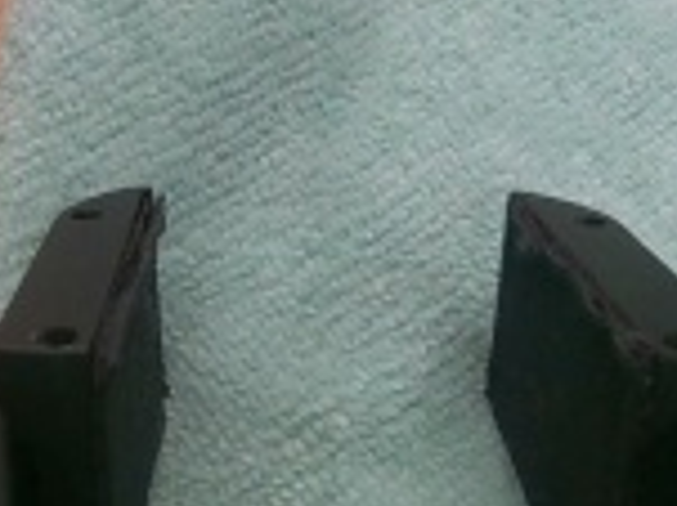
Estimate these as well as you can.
the point at <459, 51> z distance from camera: 0.12 meters.
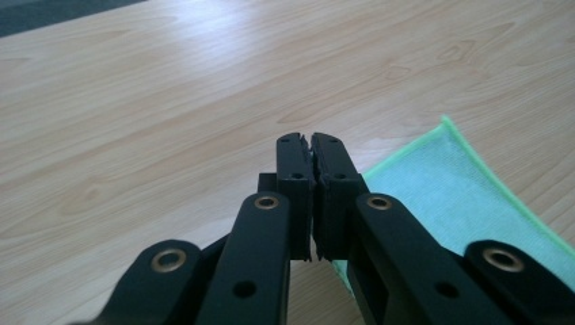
the point at <516, 95> z distance from camera: 0.30 meters.
